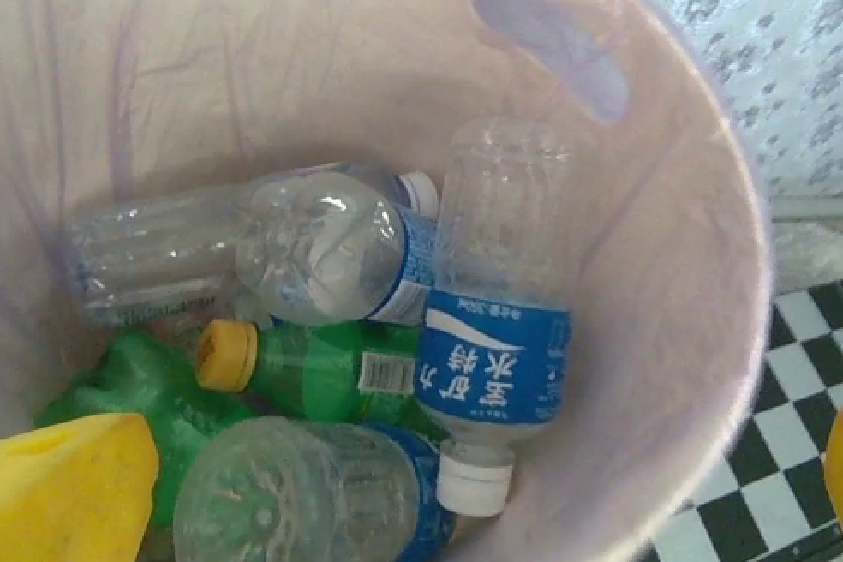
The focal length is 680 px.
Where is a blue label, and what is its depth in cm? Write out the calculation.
Position in the image: (494, 357)
Endpoints: (421, 349), (564, 373)
Apparent span = √((564 - 421)² + (373 - 349)²) = 145 px
True span ≈ 5.9 cm
Depth = focal length · true span / apparent span = 680 · 5.9 / 145 = 27.7 cm
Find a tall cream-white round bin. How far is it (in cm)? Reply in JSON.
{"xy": [158, 16], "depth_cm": 27.4}
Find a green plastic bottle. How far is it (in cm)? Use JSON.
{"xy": [139, 376], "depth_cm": 27.7}
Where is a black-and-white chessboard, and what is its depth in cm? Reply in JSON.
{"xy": [756, 528], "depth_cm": 43.5}
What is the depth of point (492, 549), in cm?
25.4
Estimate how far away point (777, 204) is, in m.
0.699
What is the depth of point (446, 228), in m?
0.281
